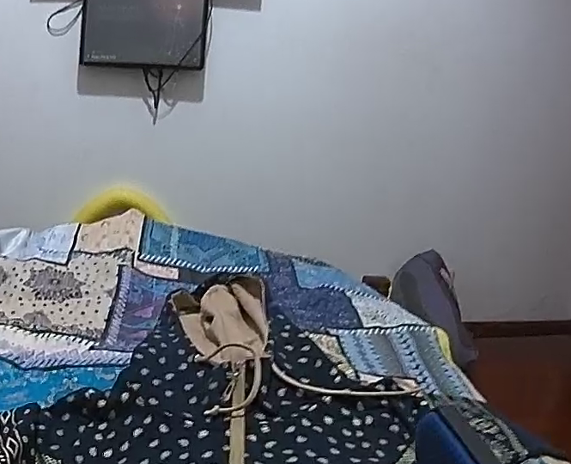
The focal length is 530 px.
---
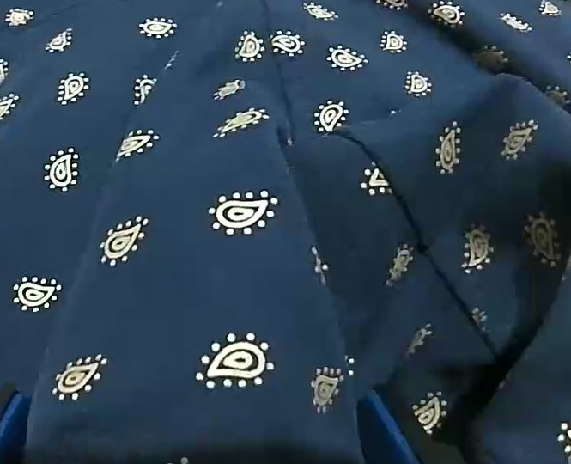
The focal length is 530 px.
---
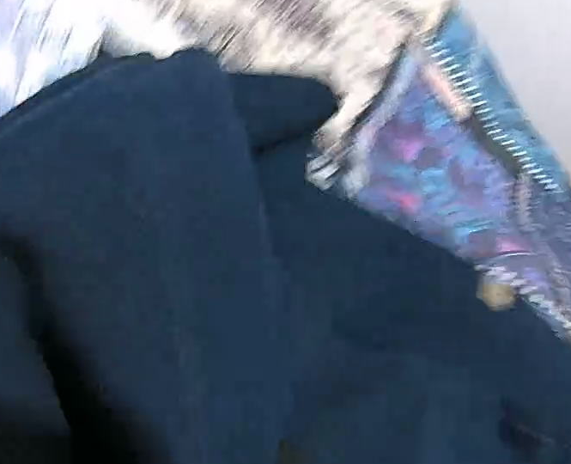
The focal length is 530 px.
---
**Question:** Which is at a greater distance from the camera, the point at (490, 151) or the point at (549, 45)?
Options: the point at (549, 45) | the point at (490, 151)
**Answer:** the point at (549, 45)

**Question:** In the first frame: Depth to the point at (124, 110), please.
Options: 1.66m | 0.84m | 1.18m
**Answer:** 1.66m

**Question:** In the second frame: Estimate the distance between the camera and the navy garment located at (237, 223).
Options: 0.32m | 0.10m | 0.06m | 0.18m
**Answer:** 0.10m

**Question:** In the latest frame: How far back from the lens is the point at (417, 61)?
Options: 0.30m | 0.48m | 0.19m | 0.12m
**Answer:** 0.48m

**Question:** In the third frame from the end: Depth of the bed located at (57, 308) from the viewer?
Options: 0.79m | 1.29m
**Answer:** 0.79m

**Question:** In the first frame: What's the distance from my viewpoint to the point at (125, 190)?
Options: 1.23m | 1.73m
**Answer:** 1.73m

